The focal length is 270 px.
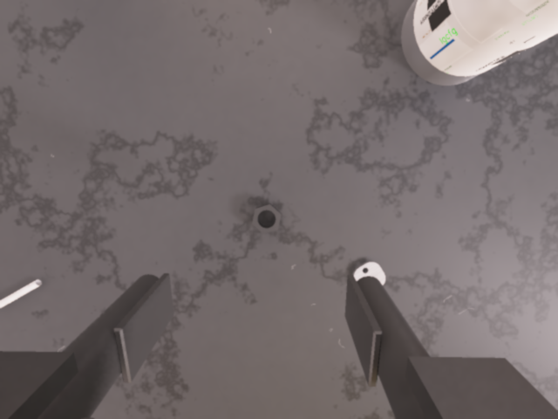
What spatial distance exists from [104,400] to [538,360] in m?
0.293

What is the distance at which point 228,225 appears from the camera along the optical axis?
172 mm

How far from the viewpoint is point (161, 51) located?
0.530 ft

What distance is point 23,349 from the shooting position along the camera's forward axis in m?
0.179

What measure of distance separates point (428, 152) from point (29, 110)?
245 millimetres

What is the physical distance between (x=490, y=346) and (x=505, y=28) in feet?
0.610

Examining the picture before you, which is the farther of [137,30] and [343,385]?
[343,385]

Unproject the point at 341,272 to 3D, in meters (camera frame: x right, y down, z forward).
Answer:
(0.040, 0.041, 0.176)

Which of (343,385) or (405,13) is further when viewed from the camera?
(343,385)

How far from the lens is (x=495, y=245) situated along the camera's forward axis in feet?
0.575

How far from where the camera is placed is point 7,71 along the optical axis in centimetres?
16.2

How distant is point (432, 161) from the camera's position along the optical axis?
169 millimetres

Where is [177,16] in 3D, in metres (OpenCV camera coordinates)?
(-0.060, -0.113, 0.160)

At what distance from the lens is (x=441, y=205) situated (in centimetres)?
17.2

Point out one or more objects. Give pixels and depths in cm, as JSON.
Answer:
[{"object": "nut", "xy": [260, 224], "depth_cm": 16.6}]

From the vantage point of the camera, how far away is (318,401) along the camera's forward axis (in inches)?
7.27

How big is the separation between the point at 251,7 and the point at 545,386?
1.018ft
